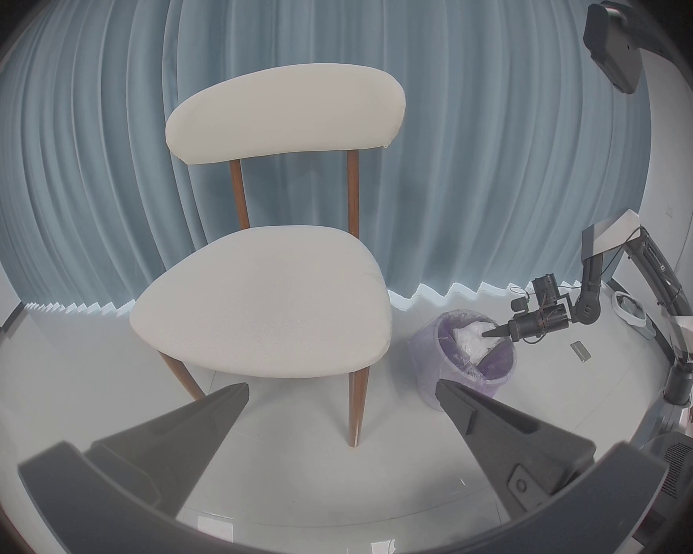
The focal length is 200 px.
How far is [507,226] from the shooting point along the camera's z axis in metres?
0.759

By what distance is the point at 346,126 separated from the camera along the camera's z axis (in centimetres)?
32.3

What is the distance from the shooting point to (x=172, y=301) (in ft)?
0.775

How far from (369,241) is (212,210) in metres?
0.544

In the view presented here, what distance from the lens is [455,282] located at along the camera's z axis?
0.995 meters

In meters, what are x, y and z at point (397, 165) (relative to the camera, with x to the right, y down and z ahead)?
(0.172, -0.374, 0.624)

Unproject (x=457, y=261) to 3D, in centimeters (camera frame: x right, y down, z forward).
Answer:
(47.9, -7.1, 81.5)

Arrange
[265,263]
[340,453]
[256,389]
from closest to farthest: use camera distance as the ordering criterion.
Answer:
[265,263] → [340,453] → [256,389]

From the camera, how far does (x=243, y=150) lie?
345 mm

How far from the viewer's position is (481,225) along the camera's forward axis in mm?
792

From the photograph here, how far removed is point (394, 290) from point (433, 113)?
0.703 m

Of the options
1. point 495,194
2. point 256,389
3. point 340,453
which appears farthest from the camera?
point 495,194

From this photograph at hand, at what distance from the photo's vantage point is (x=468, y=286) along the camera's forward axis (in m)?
0.969

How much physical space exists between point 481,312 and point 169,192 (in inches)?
54.31

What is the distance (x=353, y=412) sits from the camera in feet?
1.026

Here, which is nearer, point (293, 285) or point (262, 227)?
point (293, 285)

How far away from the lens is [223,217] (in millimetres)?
595

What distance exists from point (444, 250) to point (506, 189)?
37.6 cm

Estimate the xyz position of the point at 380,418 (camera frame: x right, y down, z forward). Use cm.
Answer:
(10.2, 40.2, 49.9)

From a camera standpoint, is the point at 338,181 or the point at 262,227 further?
the point at 338,181

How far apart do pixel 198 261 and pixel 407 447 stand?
2.191 feet

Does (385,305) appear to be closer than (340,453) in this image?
Yes

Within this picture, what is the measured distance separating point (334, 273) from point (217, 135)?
14.17 inches
